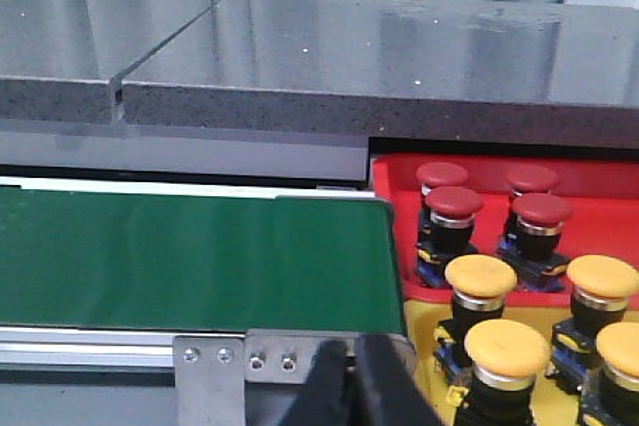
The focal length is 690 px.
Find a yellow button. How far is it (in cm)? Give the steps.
Location: (509, 348)
Edges: (466, 334), (546, 361)
Apparent size = sqrt((546 - 466)^2 + (361 - 334)^2) = 84 px
Actual size ≈ 3.7 cm
Distance from the camera = focal length * actual size / apparent size = 690 * 3.7 / 84 = 30.4 cm
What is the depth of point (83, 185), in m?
0.63
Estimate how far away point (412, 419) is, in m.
0.09
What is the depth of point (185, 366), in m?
0.33
